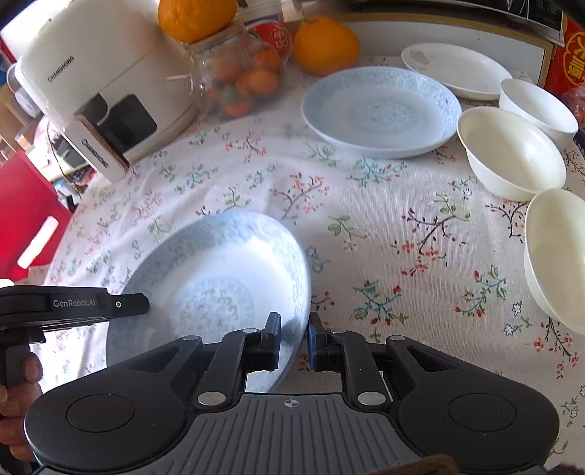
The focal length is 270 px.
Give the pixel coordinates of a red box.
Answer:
(570, 61)

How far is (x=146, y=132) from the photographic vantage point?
328 mm

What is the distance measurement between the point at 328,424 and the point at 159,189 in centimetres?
34.0

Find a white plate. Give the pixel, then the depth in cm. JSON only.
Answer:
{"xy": [456, 69], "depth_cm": 29.8}

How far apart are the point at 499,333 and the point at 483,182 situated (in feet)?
0.425

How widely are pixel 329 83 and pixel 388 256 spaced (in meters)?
0.237

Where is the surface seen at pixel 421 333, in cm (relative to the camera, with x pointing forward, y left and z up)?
(16.6, -8.7, -5.4)

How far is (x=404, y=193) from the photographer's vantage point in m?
0.218

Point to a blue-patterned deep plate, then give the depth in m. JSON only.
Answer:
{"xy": [219, 263], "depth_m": 0.193}

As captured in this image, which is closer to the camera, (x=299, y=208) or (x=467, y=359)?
(x=467, y=359)

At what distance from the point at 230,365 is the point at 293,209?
18.4 centimetres

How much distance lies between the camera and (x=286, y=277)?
165 millimetres

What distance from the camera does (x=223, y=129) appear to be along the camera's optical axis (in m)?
0.323

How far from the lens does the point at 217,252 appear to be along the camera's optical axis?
19.6 cm

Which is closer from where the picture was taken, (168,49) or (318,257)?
(318,257)

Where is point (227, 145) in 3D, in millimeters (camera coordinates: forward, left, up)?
(310, 79, 132)

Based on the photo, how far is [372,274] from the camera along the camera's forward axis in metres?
0.193

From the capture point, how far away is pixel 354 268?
0.200 metres

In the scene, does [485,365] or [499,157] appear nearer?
[485,365]

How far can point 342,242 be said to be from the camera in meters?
0.212
